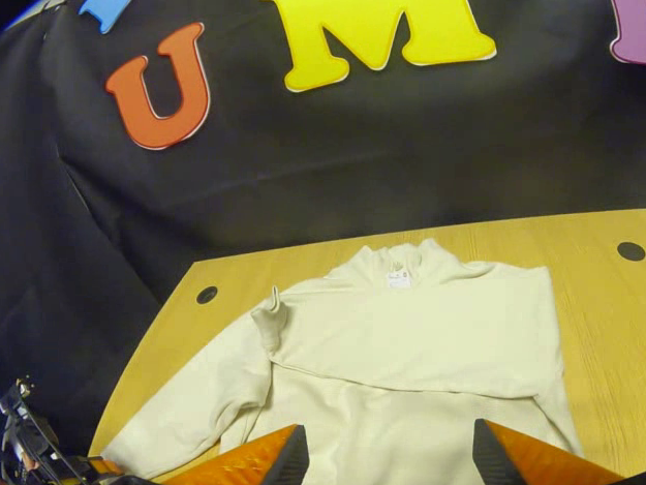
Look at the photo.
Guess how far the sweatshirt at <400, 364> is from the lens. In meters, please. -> Approximately 0.389 m.
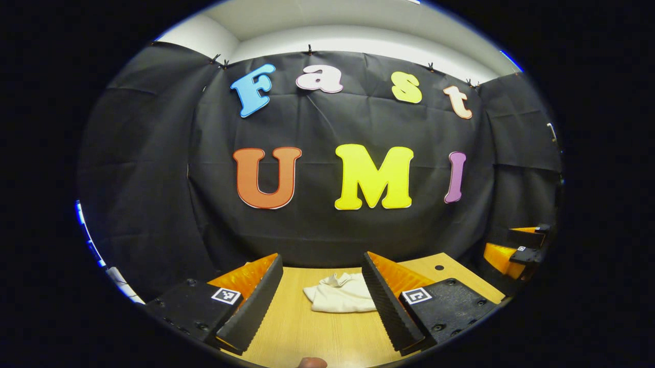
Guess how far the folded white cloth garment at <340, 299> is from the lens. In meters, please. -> Approximately 0.411 m.
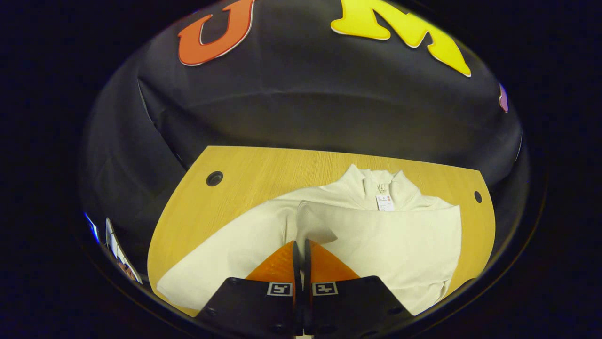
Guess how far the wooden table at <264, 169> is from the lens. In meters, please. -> Approximately 0.394 m.
